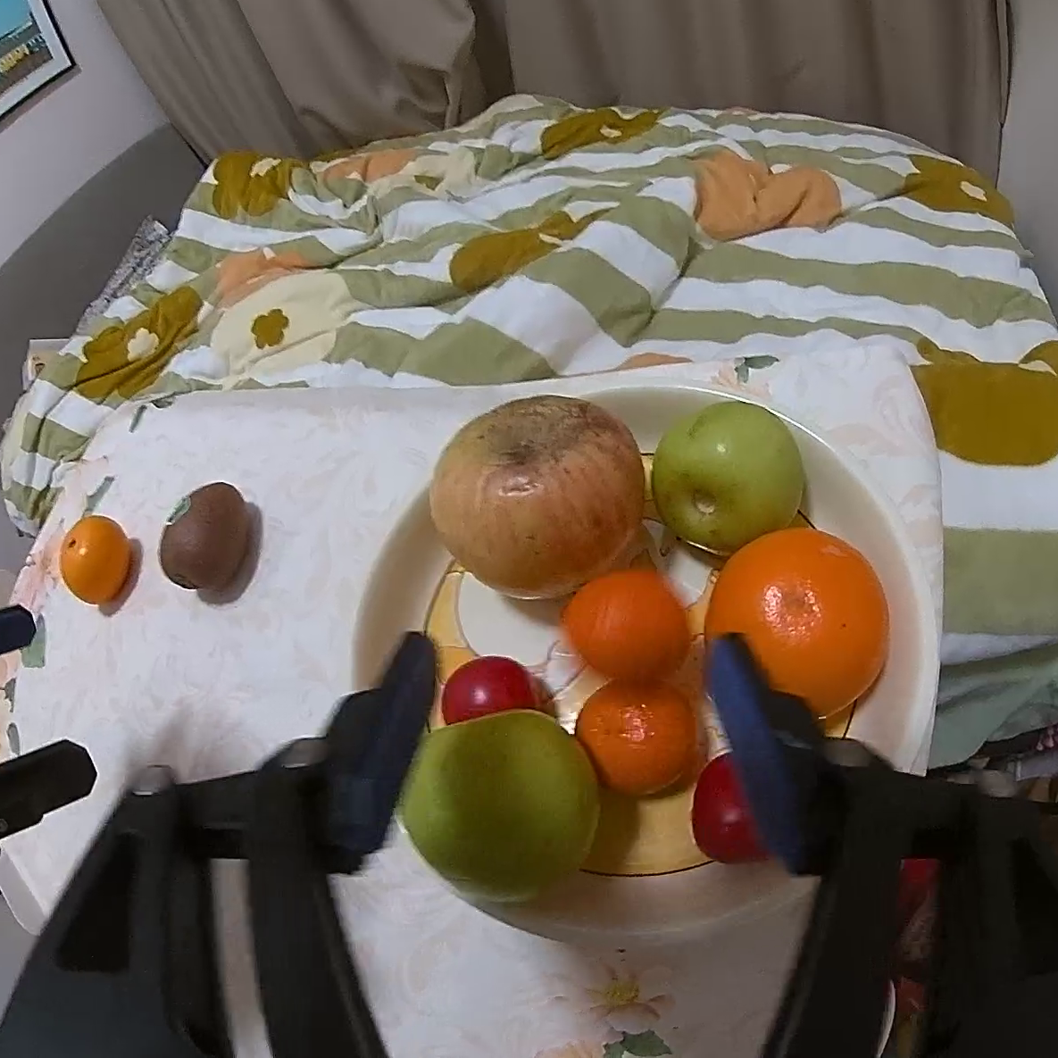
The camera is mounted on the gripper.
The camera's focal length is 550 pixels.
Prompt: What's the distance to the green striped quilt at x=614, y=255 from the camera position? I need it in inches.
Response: 21.8 inches

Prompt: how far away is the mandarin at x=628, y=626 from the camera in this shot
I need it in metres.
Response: 0.149 metres

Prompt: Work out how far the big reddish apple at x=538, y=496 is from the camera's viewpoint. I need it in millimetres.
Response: 157 millimetres

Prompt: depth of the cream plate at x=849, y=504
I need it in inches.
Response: 6.9 inches

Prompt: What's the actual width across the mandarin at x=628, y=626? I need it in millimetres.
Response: 34 millimetres

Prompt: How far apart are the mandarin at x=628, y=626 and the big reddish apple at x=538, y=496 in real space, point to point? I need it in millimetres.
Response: 45 millimetres

